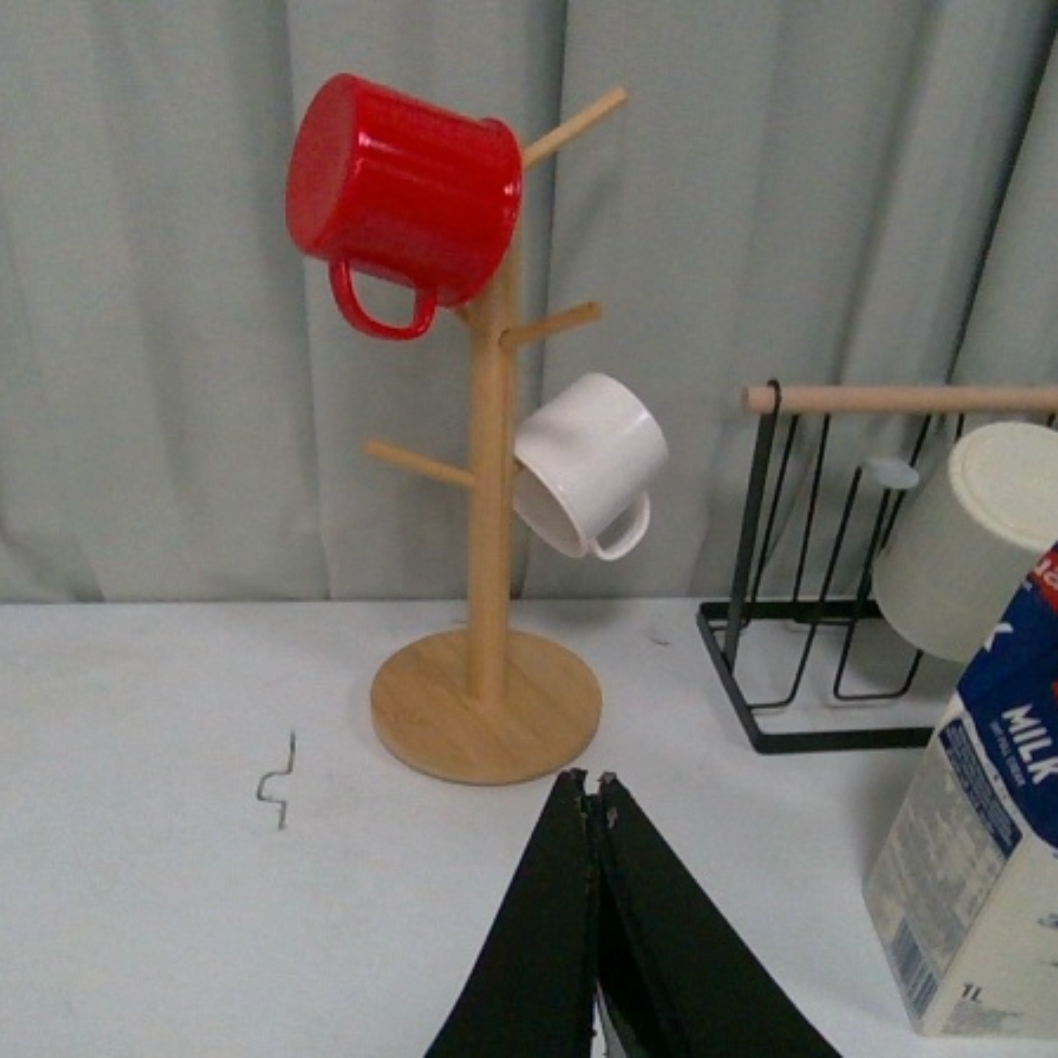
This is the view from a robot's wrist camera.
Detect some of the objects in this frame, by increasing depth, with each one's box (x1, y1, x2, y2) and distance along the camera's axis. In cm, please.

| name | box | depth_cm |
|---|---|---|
| red mug | [286, 73, 522, 340] | 33.0 |
| white cup | [512, 373, 668, 560] | 44.8 |
| wooden mug tree | [366, 87, 626, 784] | 50.8 |

